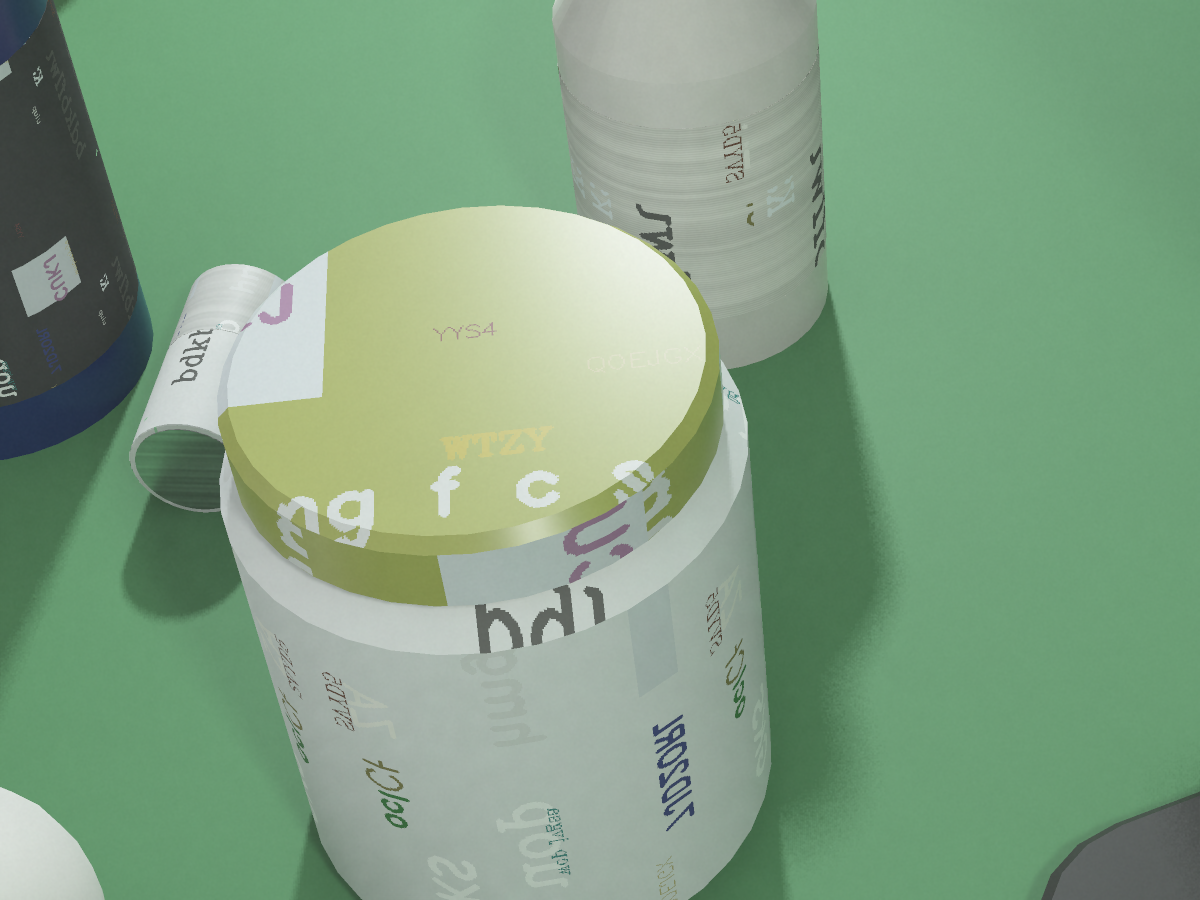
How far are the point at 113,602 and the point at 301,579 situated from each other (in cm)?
13.4

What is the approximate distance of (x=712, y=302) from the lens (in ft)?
1.642

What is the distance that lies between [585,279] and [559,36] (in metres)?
0.112

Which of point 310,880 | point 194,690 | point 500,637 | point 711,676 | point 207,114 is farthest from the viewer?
point 207,114

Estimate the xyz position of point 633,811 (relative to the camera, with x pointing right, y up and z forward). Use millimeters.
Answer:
(5, -59, 387)

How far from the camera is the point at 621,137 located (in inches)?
18.70

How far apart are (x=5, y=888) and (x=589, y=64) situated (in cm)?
19.5

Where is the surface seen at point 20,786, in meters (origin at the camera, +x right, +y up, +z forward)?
(-0.110, -0.064, 0.452)

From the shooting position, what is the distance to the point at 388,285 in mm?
382

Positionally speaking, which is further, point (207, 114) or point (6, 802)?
point (207, 114)

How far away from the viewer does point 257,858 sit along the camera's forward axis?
1.426 ft

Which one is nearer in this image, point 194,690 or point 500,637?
point 500,637

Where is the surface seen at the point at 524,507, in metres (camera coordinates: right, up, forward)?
(-0.011, -0.008, 0.344)

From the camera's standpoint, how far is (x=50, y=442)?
0.517 m

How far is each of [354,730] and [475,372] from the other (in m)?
0.060

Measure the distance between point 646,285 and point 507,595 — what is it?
58 mm

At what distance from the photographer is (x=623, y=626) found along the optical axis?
357 millimetres

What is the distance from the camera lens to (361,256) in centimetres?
38.8

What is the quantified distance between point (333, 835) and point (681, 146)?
153 millimetres

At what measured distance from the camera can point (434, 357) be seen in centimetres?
36.8

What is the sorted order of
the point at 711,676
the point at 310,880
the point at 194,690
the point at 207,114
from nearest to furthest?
the point at 711,676 → the point at 310,880 → the point at 194,690 → the point at 207,114

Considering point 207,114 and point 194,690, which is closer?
point 194,690

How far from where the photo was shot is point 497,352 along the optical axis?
0.368 meters
